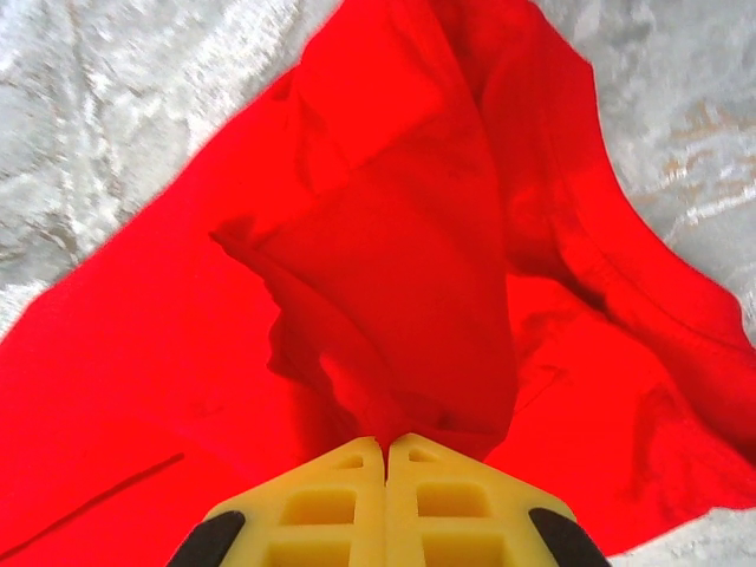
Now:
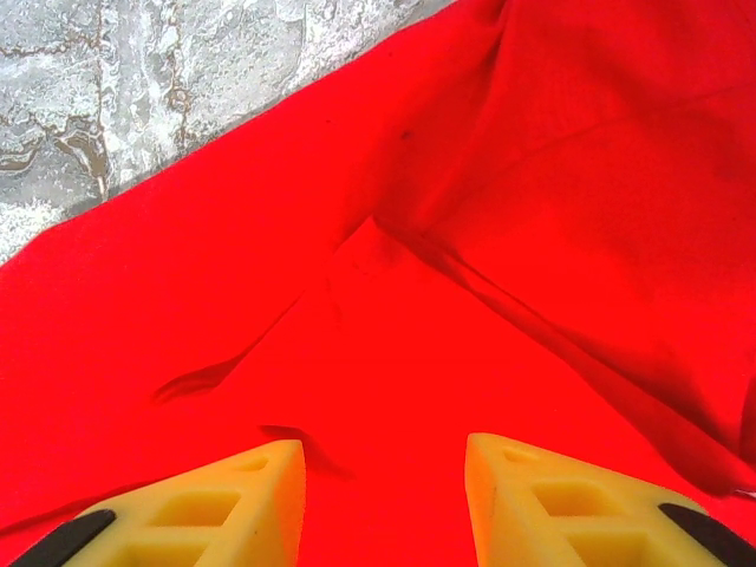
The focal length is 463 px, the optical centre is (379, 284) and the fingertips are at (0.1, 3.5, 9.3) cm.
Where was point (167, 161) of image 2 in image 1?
[114, 233]
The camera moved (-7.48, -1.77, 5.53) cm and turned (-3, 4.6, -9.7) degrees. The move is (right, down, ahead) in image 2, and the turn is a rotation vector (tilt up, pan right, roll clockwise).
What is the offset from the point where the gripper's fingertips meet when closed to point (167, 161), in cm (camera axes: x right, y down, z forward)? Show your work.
In image 1: (114, 233)
Lens distortion: small
With the camera's turn undone = (114, 233) rotated by (3, -4.6, 9.7) degrees = (75, 155)
Shift in x = 75 - 167 = -92 px
Pixels from centre = 75 - 379 = -304 px
Depth = (focal length * move right - pixels from centre * move ahead) / shift = (463 * (-7.48) - (-304) * 5.53) / (-92) = (-3463.24 - (-1681.12)) / (-92) = -1782.12 / (-92) = 19.4 cm
Right of the camera = (x - centre x) * depth / focal length = (167 - 379) * 19.4 / 463 = -8.9 cm
Down from the camera = (y - centre y) * depth / focal length = (161 - 284) * 19.4 / 463 = -5.2 cm
From the fingertips = (right, down, depth) - fingertips = (-8.9, -5.2, 19.4) - (0.1, 3.5, 9.3) = (-9.0, -8.7, 10.1) cm
Between the fingers? no
